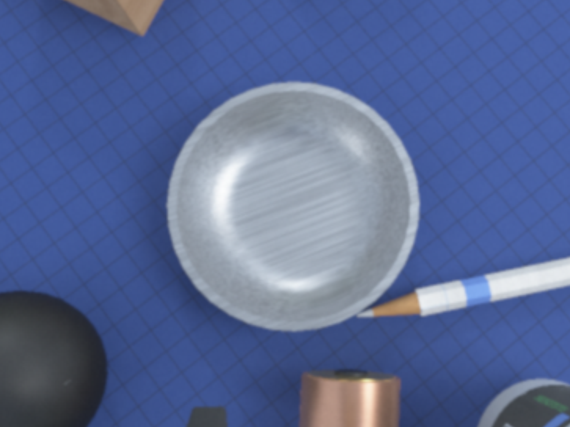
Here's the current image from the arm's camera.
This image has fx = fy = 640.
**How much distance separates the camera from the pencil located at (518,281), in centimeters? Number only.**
22.3

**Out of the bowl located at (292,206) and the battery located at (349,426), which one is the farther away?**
bowl

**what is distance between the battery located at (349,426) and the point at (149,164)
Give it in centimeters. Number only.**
12.0

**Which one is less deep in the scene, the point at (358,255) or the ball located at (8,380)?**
ball located at (8,380)

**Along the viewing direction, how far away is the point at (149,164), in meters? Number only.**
0.246

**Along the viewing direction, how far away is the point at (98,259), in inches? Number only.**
9.6

